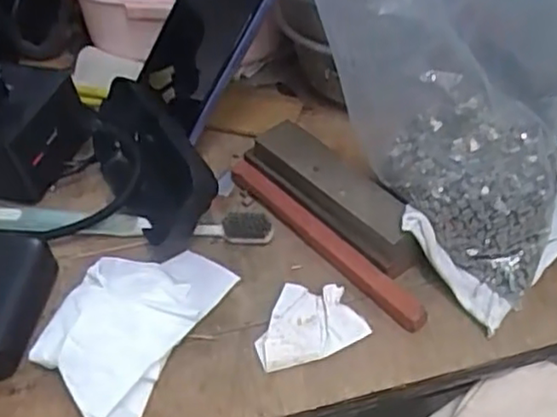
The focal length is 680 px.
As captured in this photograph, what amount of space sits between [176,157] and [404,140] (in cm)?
14.6

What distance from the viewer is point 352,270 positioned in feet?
1.142

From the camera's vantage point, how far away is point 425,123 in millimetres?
381

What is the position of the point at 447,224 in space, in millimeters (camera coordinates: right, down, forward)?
(83, 8, 327)

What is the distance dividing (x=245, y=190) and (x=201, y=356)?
109 mm

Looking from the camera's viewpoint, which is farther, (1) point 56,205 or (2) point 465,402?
(1) point 56,205

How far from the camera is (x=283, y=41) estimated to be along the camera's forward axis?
0.467 metres

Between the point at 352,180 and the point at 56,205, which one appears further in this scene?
the point at 56,205

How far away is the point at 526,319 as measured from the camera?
32.8 centimetres

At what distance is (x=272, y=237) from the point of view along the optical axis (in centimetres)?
37.5

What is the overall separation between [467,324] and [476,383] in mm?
31

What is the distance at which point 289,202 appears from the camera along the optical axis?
0.377 meters

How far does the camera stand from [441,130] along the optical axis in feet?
1.255

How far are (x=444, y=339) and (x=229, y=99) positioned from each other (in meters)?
0.227

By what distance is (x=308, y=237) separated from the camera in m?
0.371

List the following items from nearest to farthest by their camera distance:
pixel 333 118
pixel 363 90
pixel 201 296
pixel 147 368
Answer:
pixel 147 368
pixel 201 296
pixel 363 90
pixel 333 118

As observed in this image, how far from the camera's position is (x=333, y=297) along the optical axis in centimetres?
33.8

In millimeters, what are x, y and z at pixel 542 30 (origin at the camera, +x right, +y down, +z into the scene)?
(138, -93, 350)

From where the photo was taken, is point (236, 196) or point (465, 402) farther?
point (236, 196)

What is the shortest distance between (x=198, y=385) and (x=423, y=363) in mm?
108

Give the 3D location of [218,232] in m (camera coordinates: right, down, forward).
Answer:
(-0.033, 0.014, 0.378)

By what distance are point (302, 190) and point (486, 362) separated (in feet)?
0.435

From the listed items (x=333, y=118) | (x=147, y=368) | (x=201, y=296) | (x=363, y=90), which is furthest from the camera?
(x=333, y=118)
